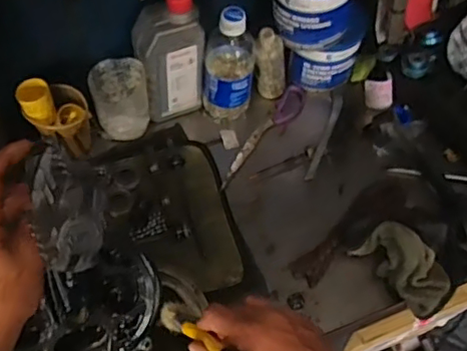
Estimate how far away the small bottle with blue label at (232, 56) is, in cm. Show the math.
Endpoints: (232, 5), (226, 120)
Actual size ≈ 14.7 cm
Apparent size = √((232 − 226)² + (120 − 5)²) = 115 px
Focal length ≈ 580 px
Depth = focal length × actual size ÷ apparent size = 580 × 14.7 ÷ 115 = 74.1 cm
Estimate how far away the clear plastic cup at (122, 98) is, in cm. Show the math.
Endpoints: (120, 58), (120, 141)
Actual size ≈ 10.9 cm
Apparent size = 141 − 58 = 83 px
Depth = focal length × actual size ÷ apparent size = 580 × 10.9 ÷ 83 = 76.2 cm
